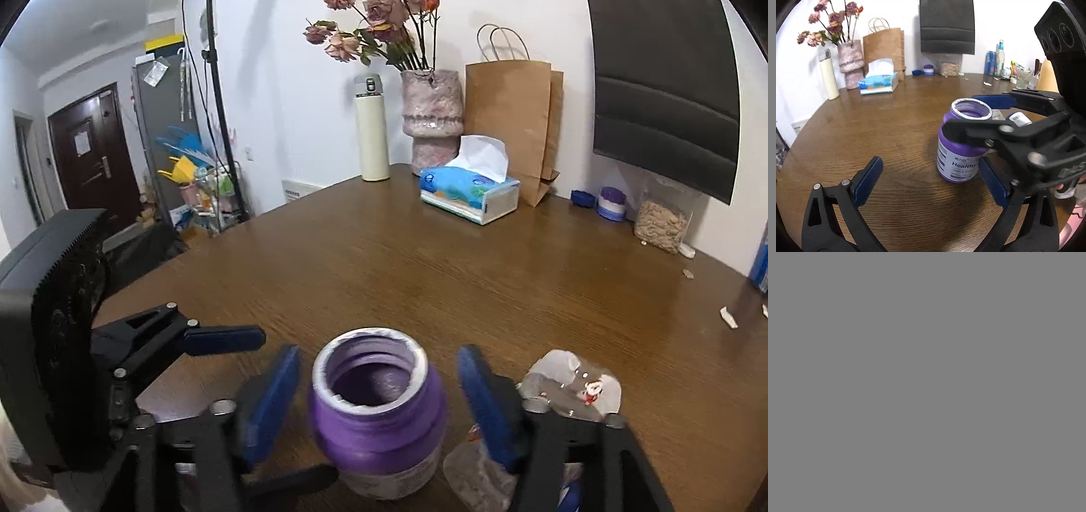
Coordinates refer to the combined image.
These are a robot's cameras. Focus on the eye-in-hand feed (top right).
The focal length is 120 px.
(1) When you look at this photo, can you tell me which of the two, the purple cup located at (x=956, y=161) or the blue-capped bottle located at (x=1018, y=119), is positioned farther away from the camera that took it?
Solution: blue-capped bottle
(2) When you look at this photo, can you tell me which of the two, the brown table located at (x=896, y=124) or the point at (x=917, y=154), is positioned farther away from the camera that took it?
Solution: brown table located at (x=896, y=124)
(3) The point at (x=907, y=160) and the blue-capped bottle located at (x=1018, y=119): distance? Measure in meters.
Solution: 0.198
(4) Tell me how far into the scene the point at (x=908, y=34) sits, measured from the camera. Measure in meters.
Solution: 0.479
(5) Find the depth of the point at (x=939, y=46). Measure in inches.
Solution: 17.6
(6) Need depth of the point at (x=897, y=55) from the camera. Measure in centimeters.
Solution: 46.2
